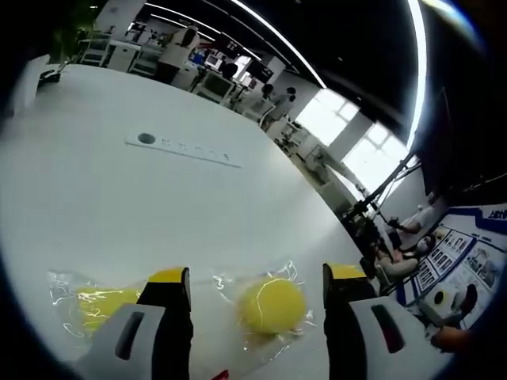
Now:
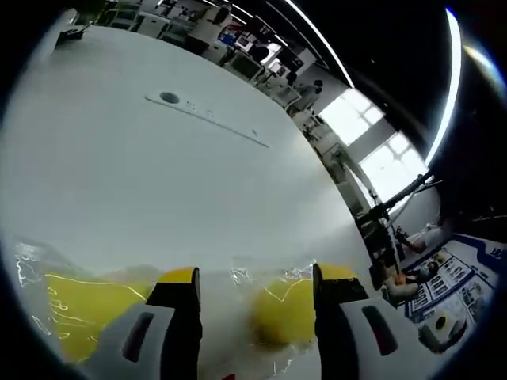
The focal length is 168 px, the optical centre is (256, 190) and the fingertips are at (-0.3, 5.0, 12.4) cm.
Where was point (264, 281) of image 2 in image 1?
[247, 283]
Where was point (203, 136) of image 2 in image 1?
[180, 170]
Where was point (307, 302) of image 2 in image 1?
[286, 297]
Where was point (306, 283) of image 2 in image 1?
[282, 282]
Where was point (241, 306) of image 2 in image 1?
[227, 307]
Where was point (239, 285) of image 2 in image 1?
[222, 290]
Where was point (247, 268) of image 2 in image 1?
[228, 275]
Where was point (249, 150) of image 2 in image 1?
[223, 175]
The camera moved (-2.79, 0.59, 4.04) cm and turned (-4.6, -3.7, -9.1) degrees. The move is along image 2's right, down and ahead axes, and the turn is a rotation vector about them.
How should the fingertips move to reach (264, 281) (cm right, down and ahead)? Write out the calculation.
In image 1: (247, 283)
Lens distortion: too large to triangulate
Depth ≈ 17.1 cm
Right of the camera ≈ 1.0 cm
Down from the camera ≈ 10.3 cm
From the fingertips = (right, down, depth) − fingertips = (1.0, 10.3, 17.1) − (-0.3, 5.0, 12.4) = (1.3, 5.3, 4.7) cm
Between the fingers? no
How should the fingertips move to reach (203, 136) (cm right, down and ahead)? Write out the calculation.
In image 1: (180, 170)
Lens distortion: too large to triangulate
Depth ≈ 24.8 cm
Right of the camera ≈ -8.5 cm
Down from the camera ≈ -8.6 cm
From the fingertips = (right, down, depth) − fingertips = (-8.5, -8.6, 24.8) − (-0.3, 5.0, 12.4) = (-8.2, -13.6, 12.4) cm
Between the fingers? no
